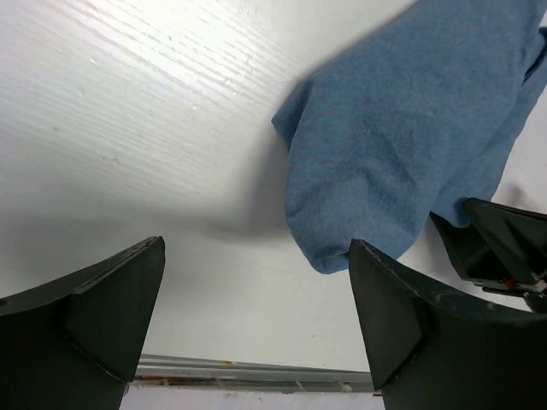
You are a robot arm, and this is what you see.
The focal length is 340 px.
can u tell if the blue cloth seen at <410, 128> is left or right of gripper
Answer:
Right.
